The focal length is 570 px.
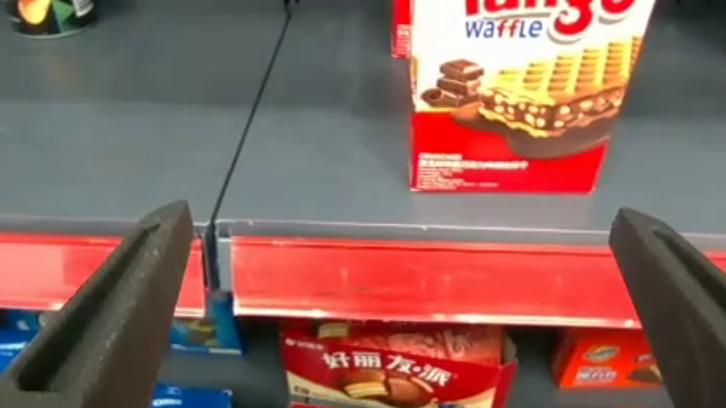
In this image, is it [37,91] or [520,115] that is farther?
[37,91]

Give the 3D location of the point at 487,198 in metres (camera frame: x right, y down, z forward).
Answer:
(0.063, -0.002, 0.290)

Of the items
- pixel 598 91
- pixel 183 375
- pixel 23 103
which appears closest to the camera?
pixel 598 91

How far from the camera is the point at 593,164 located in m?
0.281

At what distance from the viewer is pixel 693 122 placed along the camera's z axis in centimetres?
34.4

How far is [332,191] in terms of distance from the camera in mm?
296

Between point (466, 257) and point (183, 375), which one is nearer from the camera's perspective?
point (466, 257)

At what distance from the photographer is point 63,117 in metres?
0.358

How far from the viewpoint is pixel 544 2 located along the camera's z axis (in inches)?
9.32

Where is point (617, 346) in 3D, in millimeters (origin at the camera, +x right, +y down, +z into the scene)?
(264, 148, 585)

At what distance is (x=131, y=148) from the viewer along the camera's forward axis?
0.329 meters

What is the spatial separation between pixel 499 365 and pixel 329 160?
0.326 meters

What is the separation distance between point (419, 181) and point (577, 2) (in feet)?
0.352

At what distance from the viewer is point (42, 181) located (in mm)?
307

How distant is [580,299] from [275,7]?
0.341 meters

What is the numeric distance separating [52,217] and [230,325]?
38.5cm

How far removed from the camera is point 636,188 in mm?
294

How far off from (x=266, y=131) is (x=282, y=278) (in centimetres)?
9.9

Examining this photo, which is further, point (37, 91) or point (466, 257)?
point (37, 91)

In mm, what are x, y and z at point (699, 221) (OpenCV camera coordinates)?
(162, 8, 274)

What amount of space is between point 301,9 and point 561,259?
317mm

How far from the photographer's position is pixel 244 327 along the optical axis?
675 millimetres

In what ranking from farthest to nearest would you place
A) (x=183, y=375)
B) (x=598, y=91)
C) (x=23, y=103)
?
(x=183, y=375) → (x=23, y=103) → (x=598, y=91)
